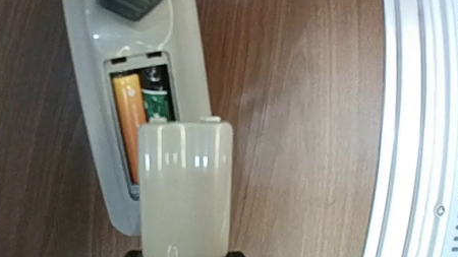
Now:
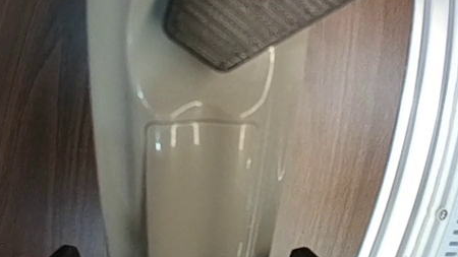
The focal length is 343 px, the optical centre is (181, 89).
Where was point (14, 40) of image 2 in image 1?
[59, 91]
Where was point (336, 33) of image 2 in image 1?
[317, 63]
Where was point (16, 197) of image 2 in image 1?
[62, 219]
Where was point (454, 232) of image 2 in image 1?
[457, 227]
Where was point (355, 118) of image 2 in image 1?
[342, 132]
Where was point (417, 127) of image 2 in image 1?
[402, 134]
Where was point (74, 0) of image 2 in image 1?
hidden
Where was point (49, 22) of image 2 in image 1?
hidden
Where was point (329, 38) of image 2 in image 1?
[312, 68]
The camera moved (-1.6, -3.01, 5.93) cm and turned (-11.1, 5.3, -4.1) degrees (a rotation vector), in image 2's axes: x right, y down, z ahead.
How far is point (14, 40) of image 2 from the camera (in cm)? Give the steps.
Same point in image 1: (59, 91)
Lens distortion: too large to triangulate
Depth ≈ 24.6 cm
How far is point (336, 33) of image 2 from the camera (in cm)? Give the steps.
Same point in image 1: (317, 63)
Lens distortion: too large to triangulate
Depth ≈ 23.7 cm
